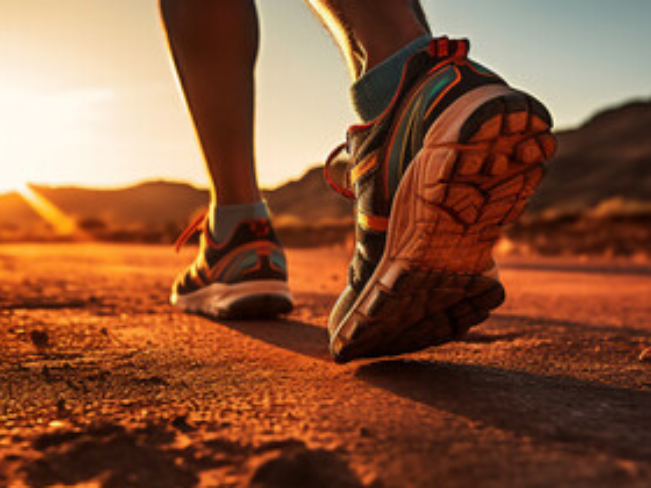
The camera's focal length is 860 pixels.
[request] What's the distance to the trail running shoe at x=433, y=203 from the camera position, in cm? Round it.
[reply] 63 centimeters
[request] depth of pixel x=470, y=231
In cm, please. Round it.
[reply] 65 centimeters
[request] Depth to pixel x=435, y=303, please. In cm, please. Round it.
[reply] 67 centimeters
[request] Distance, pixel x=408, y=291 to the trail running shoe at x=433, y=203, in cm? Round it.
[reply] 7 centimeters
[request] quick q: pixel x=459, y=207 under 32 centimeters from the cam? (yes/no)
[reply] No
[request] Depth estimate for pixel x=408, y=291, please. In cm, please. Round it.
[reply] 65 centimeters
